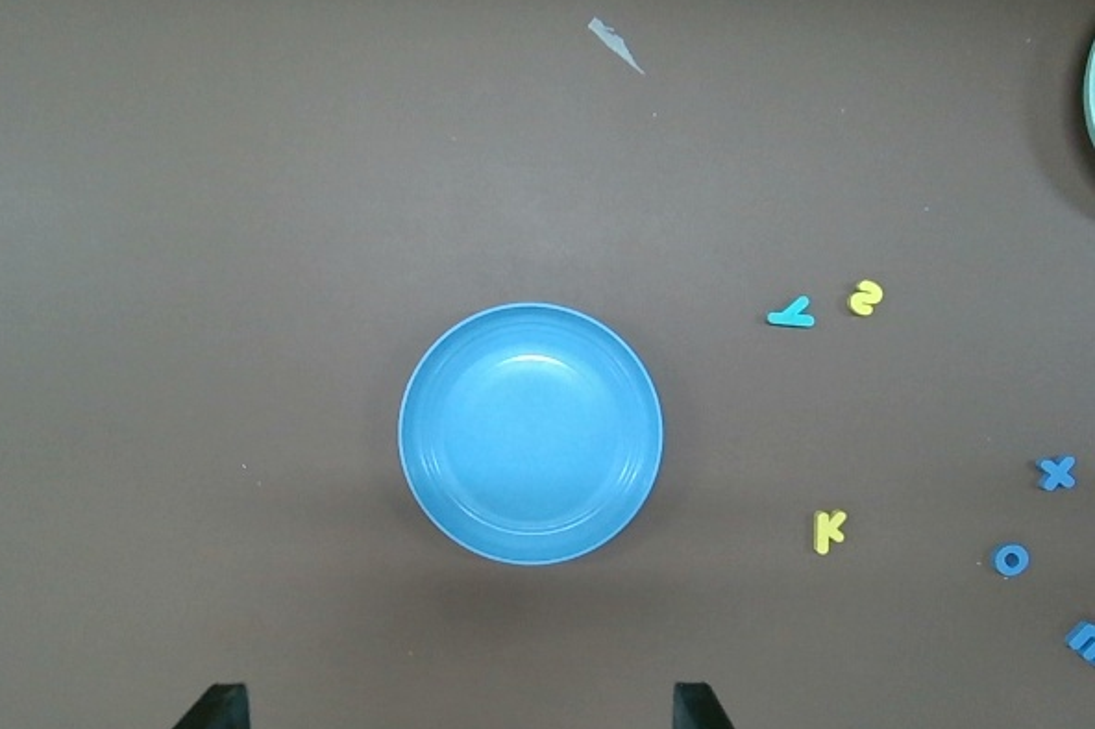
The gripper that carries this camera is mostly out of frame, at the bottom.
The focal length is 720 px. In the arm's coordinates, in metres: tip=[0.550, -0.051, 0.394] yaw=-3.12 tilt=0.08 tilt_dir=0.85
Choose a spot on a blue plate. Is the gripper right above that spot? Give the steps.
Blue plate: pixel (529, 435)
Where the gripper would land: (524, 432)
Gap right in the image ≈ 0.004 m
Gap up in the image ≈ -0.002 m
Image right, in the arm's axes = (cos(yaw), sin(yaw)) = (cos(-3.12), sin(-3.12)) = (-1.000, -0.022)
Image up, in the arm's axes = (-sin(yaw), cos(yaw)) = (0.022, -1.000)
Move = gap right · image right + gap up · image up = 0.004 · (-1.000, -0.022) + (-0.002) · (0.022, -1.000) = (-0.004, 0.002) m
New position = tip + move = (0.550, -0.051) + (-0.004, 0.002) = (0.546, -0.049) m
Length of the move = √((-0.004)² + 0.002²) = 0.004 m
Lined up (within 0.02 m)? 0.004 < 0.02, so yes
